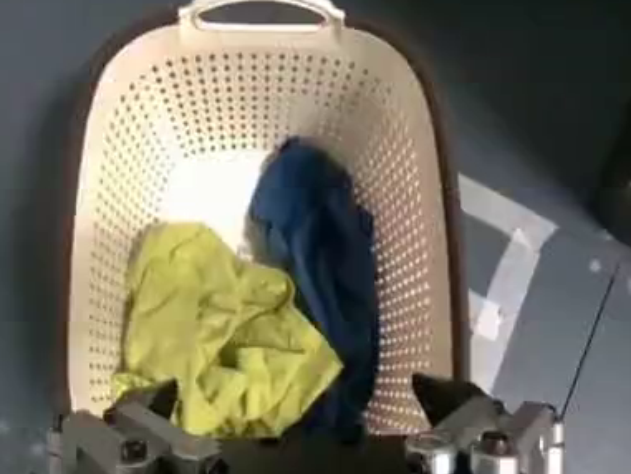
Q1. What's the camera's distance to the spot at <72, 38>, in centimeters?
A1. 71.4

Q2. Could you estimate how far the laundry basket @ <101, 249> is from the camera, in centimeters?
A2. 49.4

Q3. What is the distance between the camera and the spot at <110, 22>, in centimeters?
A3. 72.6

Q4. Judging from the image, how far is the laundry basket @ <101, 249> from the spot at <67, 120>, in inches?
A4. 10.8

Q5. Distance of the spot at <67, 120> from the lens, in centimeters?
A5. 68.2

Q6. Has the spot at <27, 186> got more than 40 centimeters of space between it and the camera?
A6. Yes.

